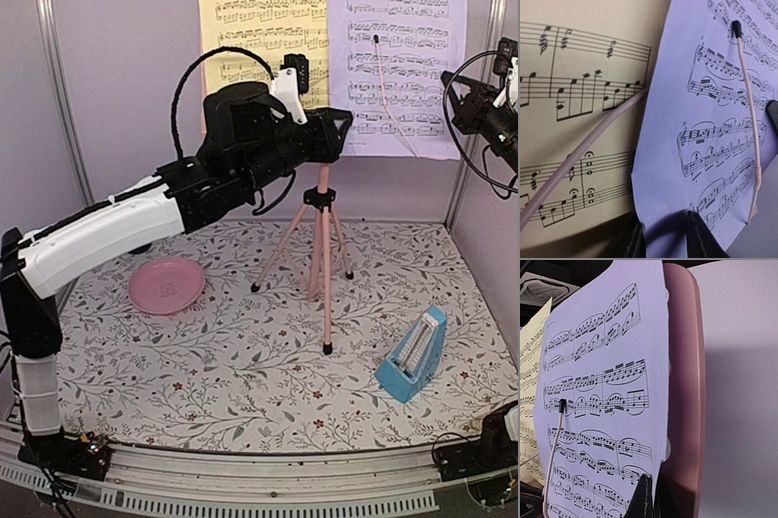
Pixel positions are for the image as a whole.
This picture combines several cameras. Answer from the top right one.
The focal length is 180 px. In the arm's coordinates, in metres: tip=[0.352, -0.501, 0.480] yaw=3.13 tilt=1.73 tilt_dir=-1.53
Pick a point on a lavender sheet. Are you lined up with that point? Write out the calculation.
Lavender sheet: at (710, 134)
Going straight down, the gripper lands at: (666, 219)
Offset right in the image ~ 0.011 m
Offset up in the image ~ 0.028 m
Image right, in the arm's axes = (cos(yaw), sin(yaw)) = (cos(3.13), sin(3.13)) = (-1.000, 0.012)
Image up, in the arm's axes = (-sin(yaw), cos(yaw)) = (-0.012, -1.000)
Move = offset right * image right + offset up * image up = 0.011 * (-1.000, 0.012) + 0.028 * (-0.012, -1.000) = (-0.011, -0.028) m
Goal = tip + move = (0.352, -0.501) + (-0.011, -0.028) = (0.341, -0.529) m
Length of the move = sqrt((-0.011)**2 + (-0.028)**2) = 0.030 m
Lined up (within 0.02 m)? 0.030 >= 0.02, so no
